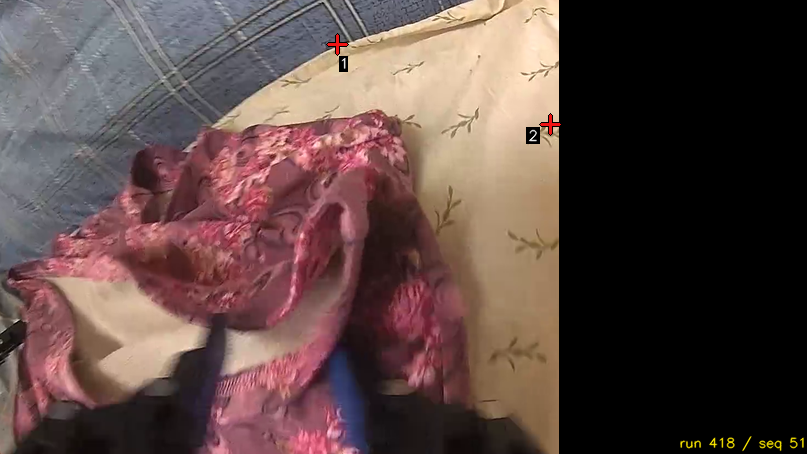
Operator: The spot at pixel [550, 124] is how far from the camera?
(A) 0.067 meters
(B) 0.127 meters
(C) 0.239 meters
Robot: B
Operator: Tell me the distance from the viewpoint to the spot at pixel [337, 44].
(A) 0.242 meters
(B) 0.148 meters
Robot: A
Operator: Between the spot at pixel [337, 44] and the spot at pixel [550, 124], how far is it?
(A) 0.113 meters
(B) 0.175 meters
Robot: B
